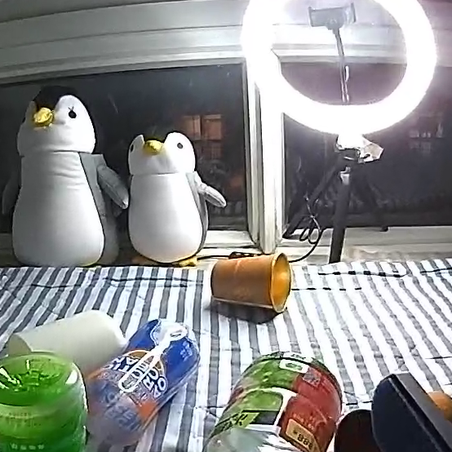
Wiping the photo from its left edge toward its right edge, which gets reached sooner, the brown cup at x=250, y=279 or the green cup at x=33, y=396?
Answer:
the green cup
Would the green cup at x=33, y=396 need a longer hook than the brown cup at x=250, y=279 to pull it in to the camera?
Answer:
no
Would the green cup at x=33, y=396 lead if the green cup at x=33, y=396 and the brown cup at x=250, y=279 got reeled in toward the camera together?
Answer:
yes
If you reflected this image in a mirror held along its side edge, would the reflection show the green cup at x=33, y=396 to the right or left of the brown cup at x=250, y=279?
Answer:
right
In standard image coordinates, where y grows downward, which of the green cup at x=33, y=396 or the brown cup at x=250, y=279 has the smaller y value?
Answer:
the brown cup
